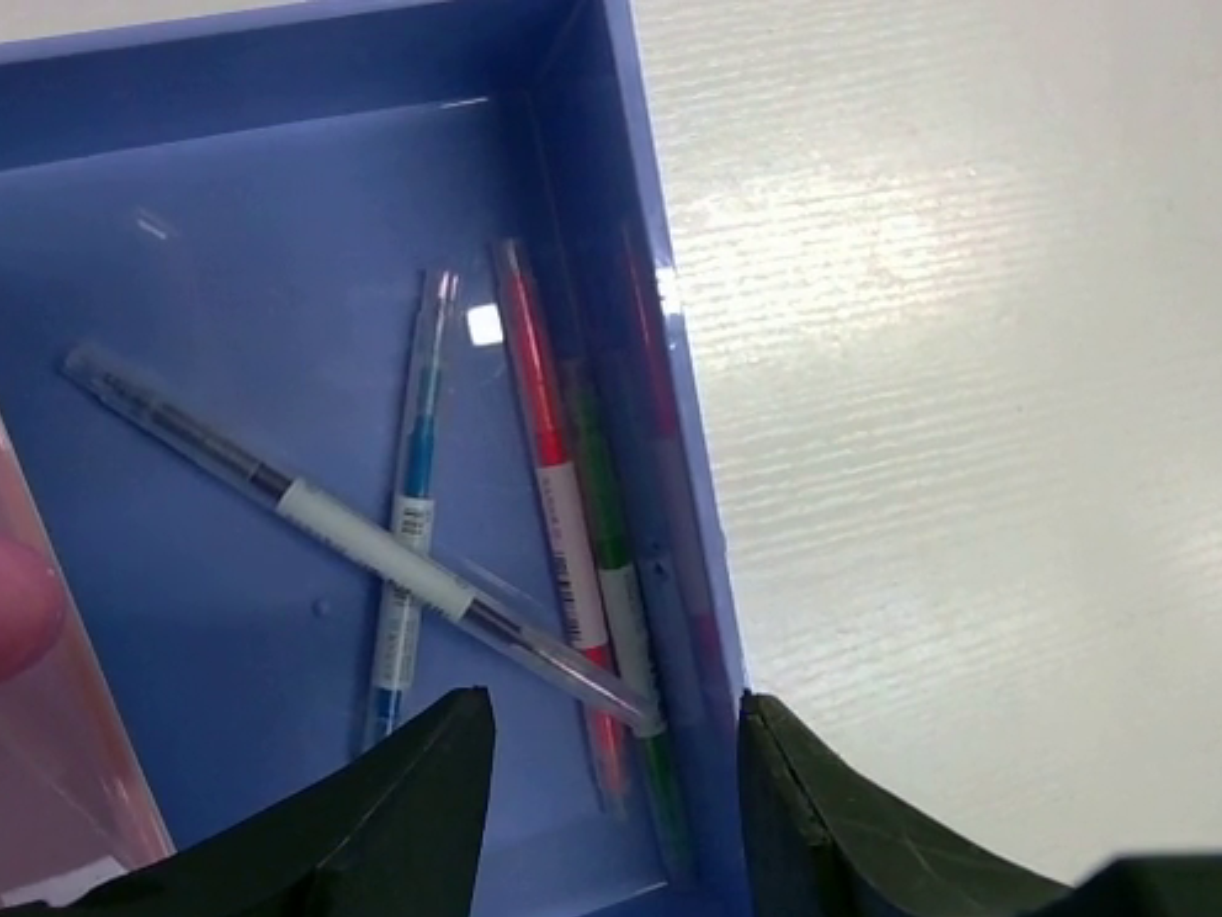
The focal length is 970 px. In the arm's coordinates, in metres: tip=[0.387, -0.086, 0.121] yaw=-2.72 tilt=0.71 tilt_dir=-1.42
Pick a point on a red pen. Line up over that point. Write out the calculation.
Red pen: at (518, 289)
Going straight down, the gripper lands at: (529, 589)
Offset right in the picture ≈ 0.000 m
Offset up in the picture ≈ 0.075 m
Picture right, in the arm's axes = (cos(yaw), sin(yaw)) = (cos(-2.72), sin(-2.72)) = (-0.912, -0.409)
Picture up, in the arm's axes = (-sin(yaw), cos(yaw)) = (0.409, -0.912)
Move = offset right · picture right + offset up · picture up = 0.000 · (-0.912, -0.409) + 0.075 · (0.409, -0.912) = (0.031, -0.068) m
New position = tip + move = (0.387, -0.086) + (0.031, -0.068) = (0.418, -0.154) m
Distance to move = √(0.031² + (-0.068)²) = 0.075 m
Lined up before moving (within 0.02 m)? 0.075 ≥ 0.02, so no
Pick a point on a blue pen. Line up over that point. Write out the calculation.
Blue pen: at (420, 420)
Going straight down, the gripper lands at: (529, 589)
Offset right in the picture ≈ -0.025 m
Offset up in the picture ≈ 0.044 m
Picture right, in the arm's axes = (cos(yaw), sin(yaw)) = (cos(-2.72), sin(-2.72)) = (-0.912, -0.409)
Picture up, in the arm's axes = (-sin(yaw), cos(yaw)) = (0.409, -0.912)
Move = offset right · picture right + offset up · picture up = -0.025 · (-0.912, -0.409) + 0.044 · (0.409, -0.912) = (0.041, -0.030) m
New position = tip + move = (0.387, -0.086) + (0.041, -0.030) = (0.428, -0.116) m
Distance to move = √(0.041² + (-0.030)²) = 0.051 m
Lined up before moving (within 0.02 m)? 0.051 ≥ 0.02, so no
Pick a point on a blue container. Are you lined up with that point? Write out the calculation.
Blue container: at (222, 198)
Going straight down, the gripper lands at: (529, 589)
Offset right in the picture ≈ -0.066 m
Offset up in the picture ≈ 0.093 m
Picture right, in the arm's axes = (cos(yaw), sin(yaw)) = (cos(-2.72), sin(-2.72)) = (-0.912, -0.409)
Picture up, in the arm's axes = (-sin(yaw), cos(yaw)) = (0.409, -0.912)
Move = offset right · picture right + offset up · picture up = -0.066 · (-0.912, -0.409) + 0.093 · (0.409, -0.912) = (0.098, -0.058) m
New position = tip + move = (0.387, -0.086) + (0.098, -0.058) = (0.485, -0.144) m
Distance to move = √(0.098² + (-0.058)²) = 0.114 m
Lined up (within 0.02 m)? 0.114 ≥ 0.02, so no
